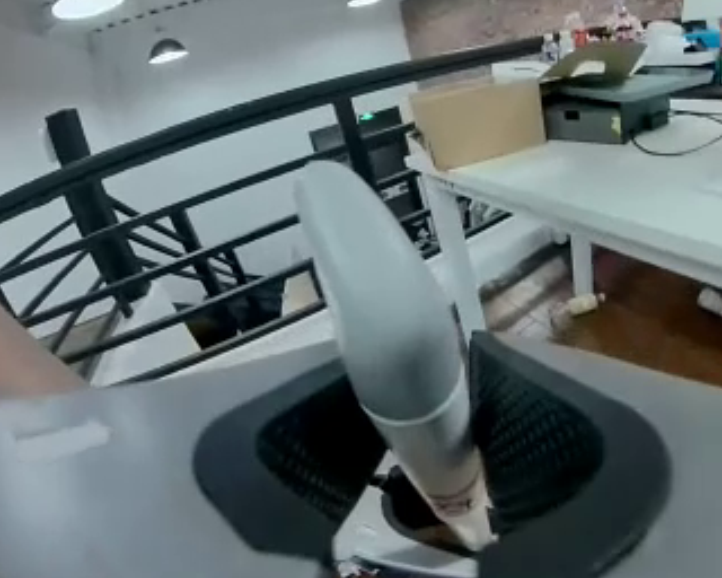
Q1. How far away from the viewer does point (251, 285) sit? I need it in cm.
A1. 128

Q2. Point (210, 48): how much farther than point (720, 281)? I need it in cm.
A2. 438

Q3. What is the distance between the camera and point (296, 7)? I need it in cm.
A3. 459

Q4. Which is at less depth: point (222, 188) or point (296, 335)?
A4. point (222, 188)

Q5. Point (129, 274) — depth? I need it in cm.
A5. 211

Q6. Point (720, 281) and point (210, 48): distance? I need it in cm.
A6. 648

